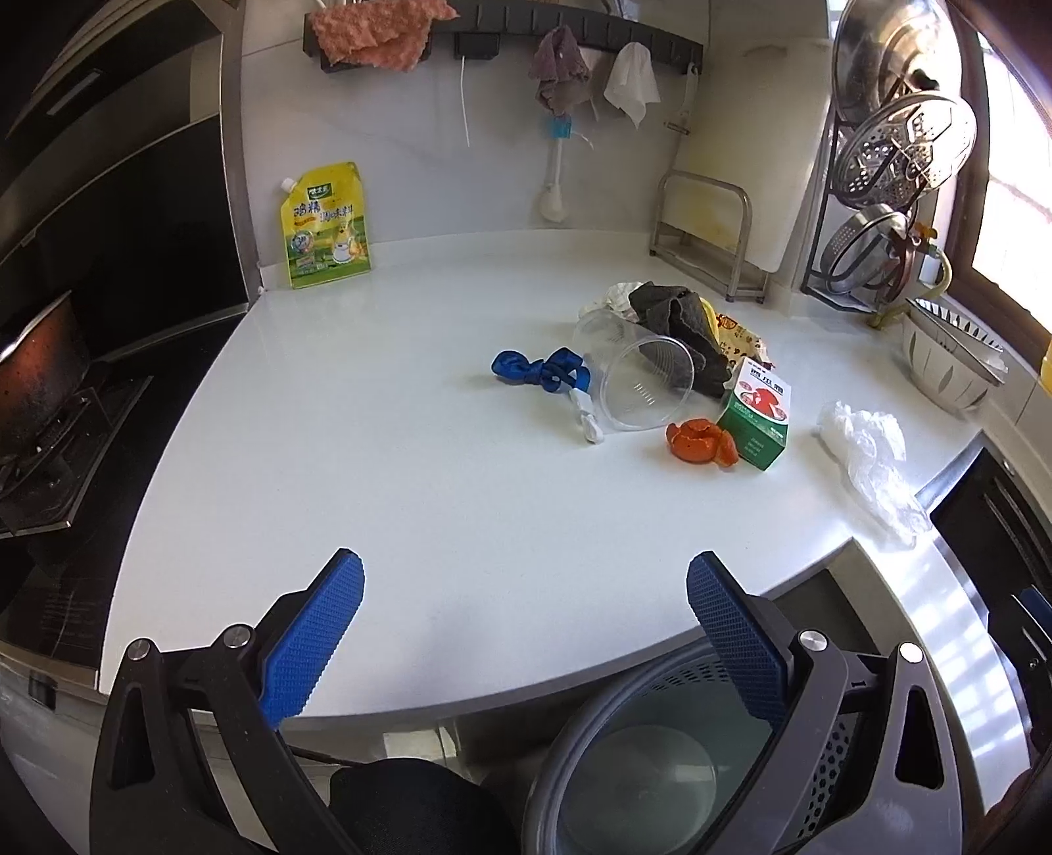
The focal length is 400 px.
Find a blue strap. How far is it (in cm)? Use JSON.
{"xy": [536, 370], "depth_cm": 30.5}
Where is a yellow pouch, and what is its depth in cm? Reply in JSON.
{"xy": [326, 227], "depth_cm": 47.2}
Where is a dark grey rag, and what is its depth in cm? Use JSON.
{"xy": [678, 323], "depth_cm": 26.6}
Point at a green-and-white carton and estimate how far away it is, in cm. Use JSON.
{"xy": [755, 418], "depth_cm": 24.5}
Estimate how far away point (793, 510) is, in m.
0.223
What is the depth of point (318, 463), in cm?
24.0
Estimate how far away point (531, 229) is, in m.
0.589
